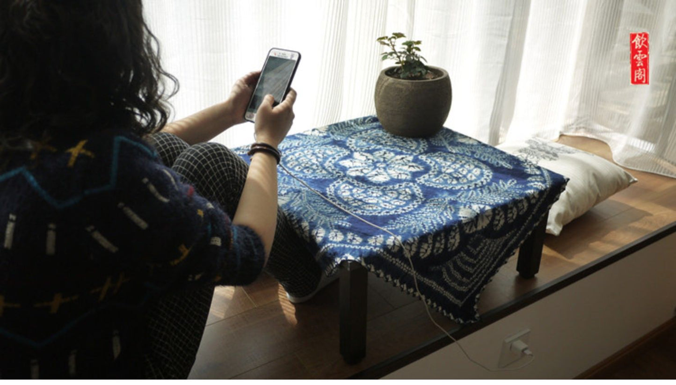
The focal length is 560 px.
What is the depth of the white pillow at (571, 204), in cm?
150.1
